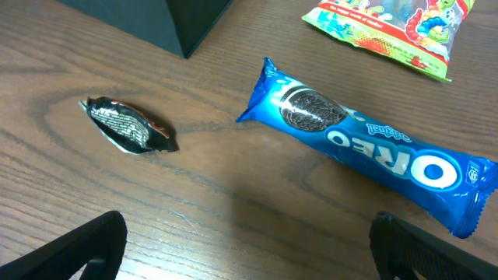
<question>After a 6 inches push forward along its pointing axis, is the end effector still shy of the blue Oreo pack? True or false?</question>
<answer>false</answer>
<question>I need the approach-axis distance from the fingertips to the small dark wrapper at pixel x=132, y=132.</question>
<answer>around 4.0 inches</answer>
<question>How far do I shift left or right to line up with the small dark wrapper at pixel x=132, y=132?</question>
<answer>left: 3.4 inches</answer>
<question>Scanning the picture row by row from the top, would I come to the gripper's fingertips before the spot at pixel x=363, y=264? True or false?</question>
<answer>true</answer>
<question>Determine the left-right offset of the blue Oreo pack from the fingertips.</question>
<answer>right: 5.1 inches</answer>
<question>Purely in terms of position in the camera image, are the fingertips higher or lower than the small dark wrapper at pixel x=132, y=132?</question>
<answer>lower</answer>
